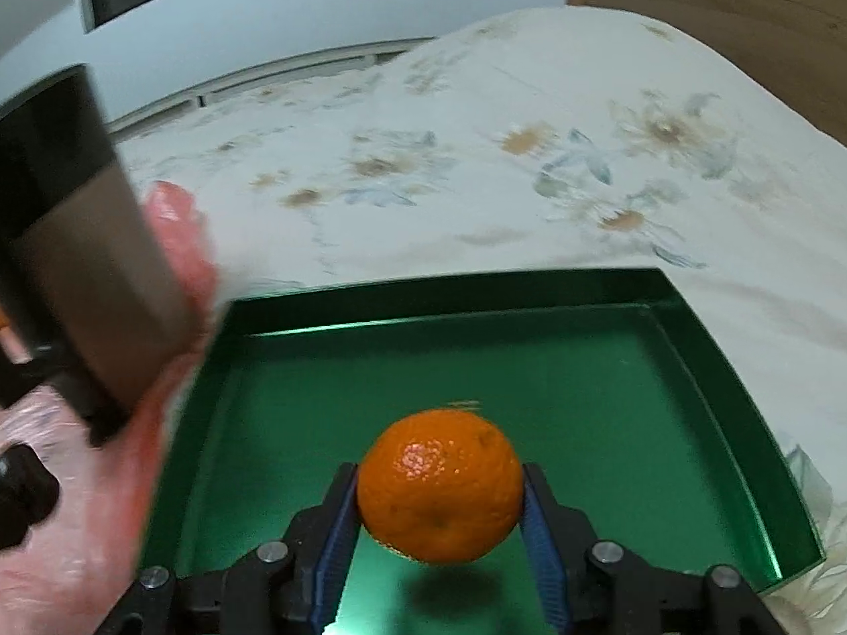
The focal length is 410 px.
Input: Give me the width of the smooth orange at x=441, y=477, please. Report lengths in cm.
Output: 4.3 cm.
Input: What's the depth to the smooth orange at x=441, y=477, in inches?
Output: 3.8 in.
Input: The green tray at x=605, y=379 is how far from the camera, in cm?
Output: 22.9 cm.
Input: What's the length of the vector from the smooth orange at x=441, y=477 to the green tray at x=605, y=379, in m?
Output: 0.165 m.
